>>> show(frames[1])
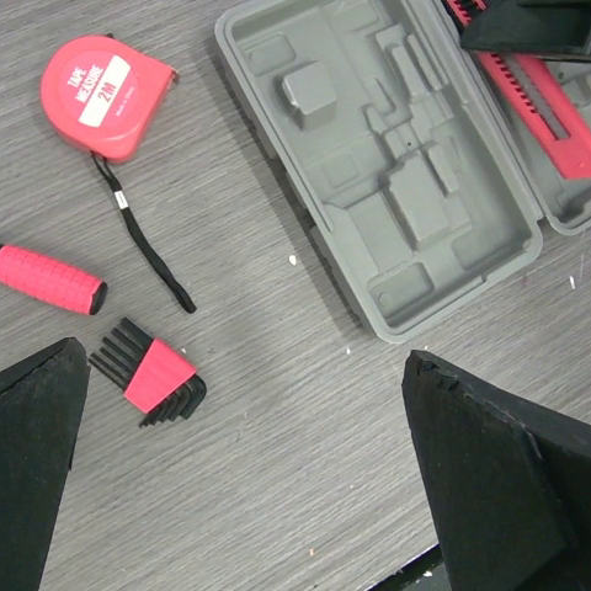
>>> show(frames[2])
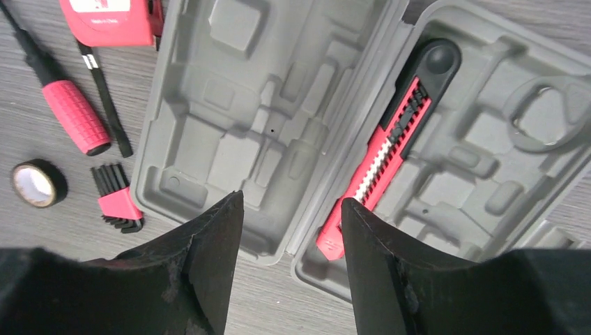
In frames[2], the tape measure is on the left.
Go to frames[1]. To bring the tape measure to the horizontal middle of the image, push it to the right.
